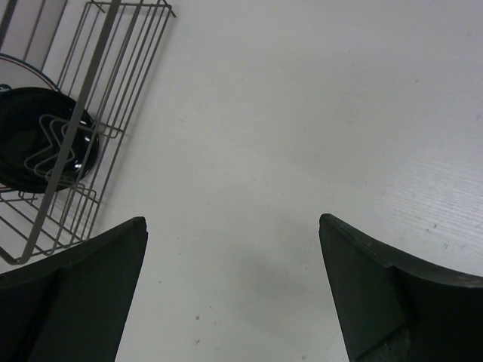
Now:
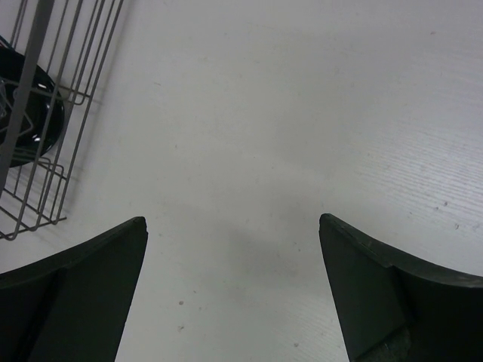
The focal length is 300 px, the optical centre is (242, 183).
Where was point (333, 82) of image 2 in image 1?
[334, 120]
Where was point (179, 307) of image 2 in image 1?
[195, 321]
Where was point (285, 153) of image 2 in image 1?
[293, 181]
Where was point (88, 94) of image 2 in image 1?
[121, 129]
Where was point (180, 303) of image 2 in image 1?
[197, 318]
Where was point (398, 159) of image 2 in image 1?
[391, 186]
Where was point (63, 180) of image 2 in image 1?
[95, 204]
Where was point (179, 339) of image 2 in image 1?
[194, 353]
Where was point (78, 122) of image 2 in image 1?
[111, 153]
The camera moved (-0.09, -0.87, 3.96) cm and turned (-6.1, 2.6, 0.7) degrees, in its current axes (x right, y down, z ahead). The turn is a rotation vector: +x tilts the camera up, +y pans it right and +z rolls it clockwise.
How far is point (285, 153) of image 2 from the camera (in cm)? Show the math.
Match in image 1: (293, 181)
Lens distortion: small
Corrected for the turn = (293, 181) rotated by (6.1, -2.6, -0.7) degrees = (279, 148)
Shift in x = 279 − 285 = -6 px, too small to triangulate
Depth by eye ≈ 28.5 cm
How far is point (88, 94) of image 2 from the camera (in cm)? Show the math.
Match in image 1: (121, 129)
Lens distortion: small
Corrected for the turn = (121, 129) rotated by (6.1, -2.6, -0.7) degrees = (101, 95)
Shift in x = 101 − 88 = 13 px
Pixels from centre = 101 − 242 = -141 px
Depth = (focal length × move right − pixels from centre × move ahead) / shift = (300 × (-0.09) − (-141) × 3.96) / 13 = (-27 − (-558.36)) / 13 = 531.36 / 13 = 40.9 cm
